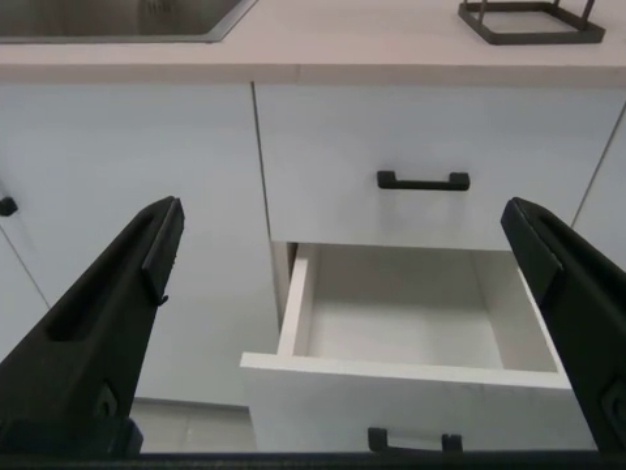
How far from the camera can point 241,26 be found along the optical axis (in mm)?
547

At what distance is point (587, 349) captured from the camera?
0.094 meters

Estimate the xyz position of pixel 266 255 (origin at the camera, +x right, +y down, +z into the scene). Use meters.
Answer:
(-0.063, 0.028, 0.593)

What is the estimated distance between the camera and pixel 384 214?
53.8 cm

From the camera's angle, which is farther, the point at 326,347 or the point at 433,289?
the point at 433,289

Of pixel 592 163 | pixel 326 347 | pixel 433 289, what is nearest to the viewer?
pixel 592 163

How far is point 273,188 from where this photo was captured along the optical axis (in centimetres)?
52.9

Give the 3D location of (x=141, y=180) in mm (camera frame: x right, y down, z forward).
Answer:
(-212, -67, 538)

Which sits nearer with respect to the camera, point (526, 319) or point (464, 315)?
point (526, 319)

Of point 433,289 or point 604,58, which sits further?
point 433,289

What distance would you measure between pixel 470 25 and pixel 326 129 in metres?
0.219

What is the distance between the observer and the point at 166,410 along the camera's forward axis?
3.006 ft

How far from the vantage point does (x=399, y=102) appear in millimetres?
449

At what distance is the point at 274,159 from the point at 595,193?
374 mm

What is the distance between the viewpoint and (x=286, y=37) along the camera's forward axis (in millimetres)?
501

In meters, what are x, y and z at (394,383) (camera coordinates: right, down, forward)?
(0.081, 0.147, 0.426)

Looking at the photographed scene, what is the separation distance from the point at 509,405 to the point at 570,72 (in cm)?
32.9

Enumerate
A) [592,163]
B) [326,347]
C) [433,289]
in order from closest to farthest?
1. [592,163]
2. [326,347]
3. [433,289]

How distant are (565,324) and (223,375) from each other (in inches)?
29.11

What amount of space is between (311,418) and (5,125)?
490 mm

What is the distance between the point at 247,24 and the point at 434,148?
294mm

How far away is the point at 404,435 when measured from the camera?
0.480 meters

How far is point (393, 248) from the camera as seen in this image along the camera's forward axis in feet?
2.644
